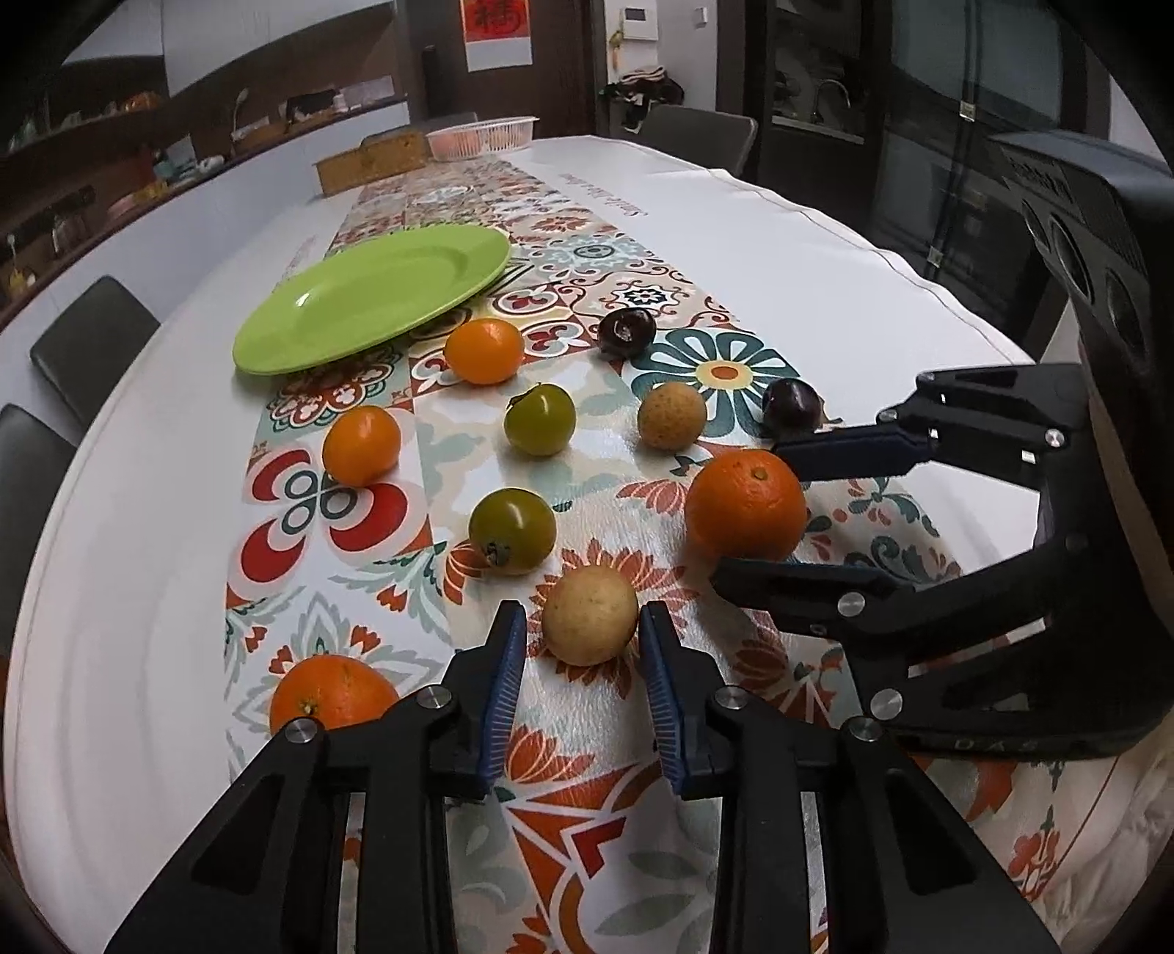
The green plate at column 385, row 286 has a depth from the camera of 29.5 cm.
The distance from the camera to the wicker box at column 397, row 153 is 71.7 cm.
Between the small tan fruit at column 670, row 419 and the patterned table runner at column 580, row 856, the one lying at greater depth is the small tan fruit.
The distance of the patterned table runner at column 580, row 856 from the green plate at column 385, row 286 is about 36.0 cm.
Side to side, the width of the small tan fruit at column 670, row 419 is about 2.7 cm.
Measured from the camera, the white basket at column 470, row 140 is 72.5 cm away.
